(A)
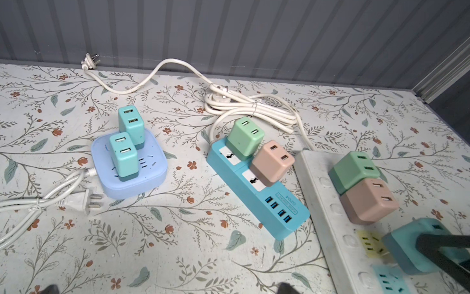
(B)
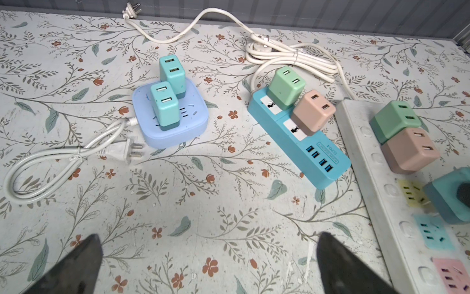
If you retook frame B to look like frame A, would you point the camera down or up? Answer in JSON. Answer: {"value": "up"}
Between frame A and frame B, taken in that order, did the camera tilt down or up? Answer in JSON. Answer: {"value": "down"}
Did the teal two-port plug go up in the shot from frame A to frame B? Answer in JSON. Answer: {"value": "yes"}
